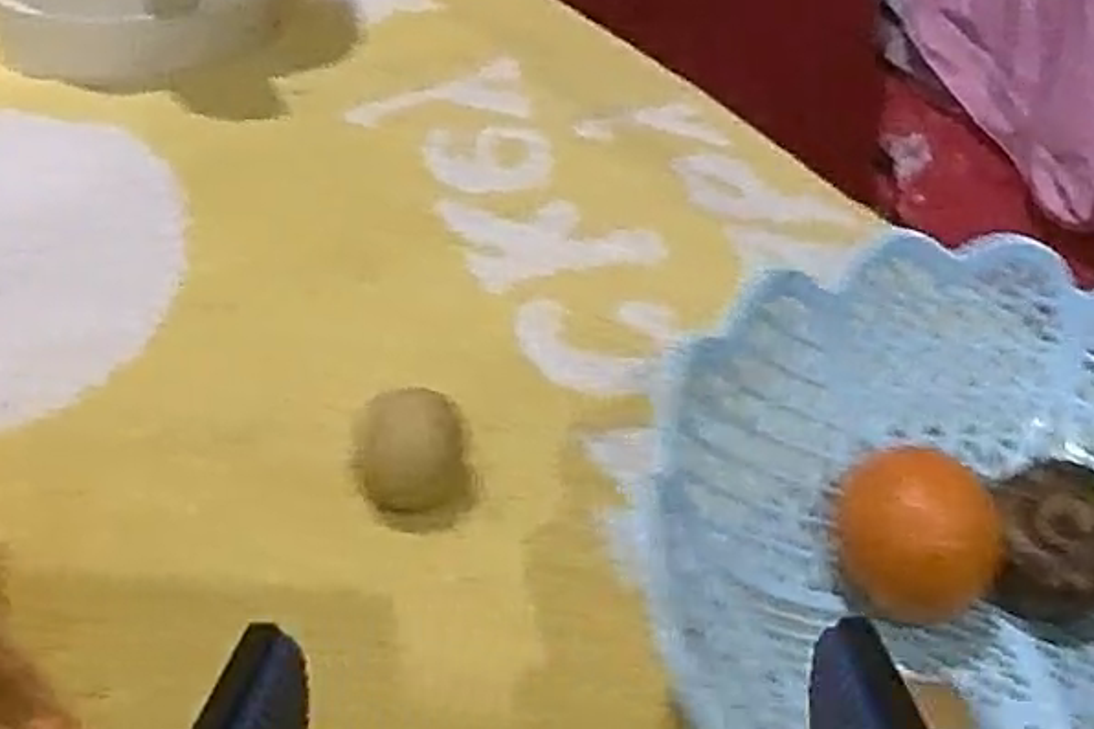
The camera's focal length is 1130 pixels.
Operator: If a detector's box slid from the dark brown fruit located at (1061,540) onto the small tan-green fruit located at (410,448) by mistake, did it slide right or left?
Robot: Left.
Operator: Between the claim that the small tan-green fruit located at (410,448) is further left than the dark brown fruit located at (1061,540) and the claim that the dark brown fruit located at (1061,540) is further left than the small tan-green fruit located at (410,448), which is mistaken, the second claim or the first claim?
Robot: The second claim.
